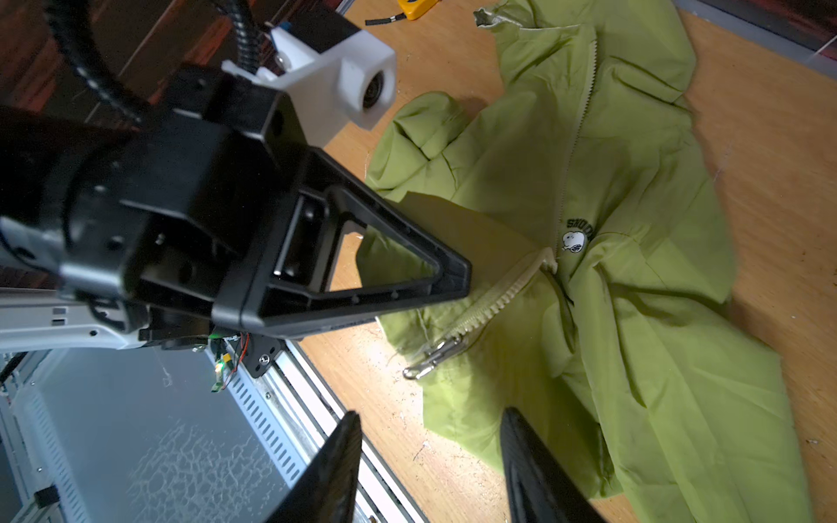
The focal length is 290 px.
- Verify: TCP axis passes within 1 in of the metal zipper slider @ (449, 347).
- Yes
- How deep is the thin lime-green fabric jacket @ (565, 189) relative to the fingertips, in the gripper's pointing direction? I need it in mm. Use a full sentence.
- Moving straight along its axis, the tool tip reaches the level of the thin lime-green fabric jacket @ (565, 189) after 306 mm.
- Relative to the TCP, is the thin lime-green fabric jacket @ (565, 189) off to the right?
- Yes
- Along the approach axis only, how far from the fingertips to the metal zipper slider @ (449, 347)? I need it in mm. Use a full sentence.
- Moving straight along its axis, the tool tip reaches the level of the metal zipper slider @ (449, 347) after 33 mm.
